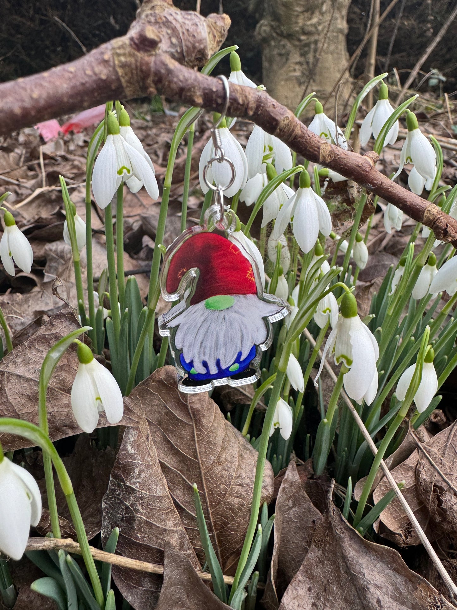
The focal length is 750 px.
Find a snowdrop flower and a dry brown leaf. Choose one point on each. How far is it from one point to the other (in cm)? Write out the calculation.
Snowdrop flower: pixel (353, 352), depth ≈ 19.0 cm
Dry brown leaf: pixel (201, 461), depth ≈ 23.1 cm
Offset across the image ≈ 5.4 cm
Depth offset = 23.1 − 19.0 = 4.1 cm
Total distance = √(offset across the image² + depth offset²) = √(5.4² + 4.1²) = 6.8 cm
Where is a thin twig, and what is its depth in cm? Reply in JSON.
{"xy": [106, 556], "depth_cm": 20.0}
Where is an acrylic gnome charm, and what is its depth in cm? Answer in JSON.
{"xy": [216, 311], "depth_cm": 20.7}
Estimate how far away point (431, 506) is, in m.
0.237
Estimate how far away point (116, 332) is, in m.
0.251
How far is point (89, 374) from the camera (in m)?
0.180
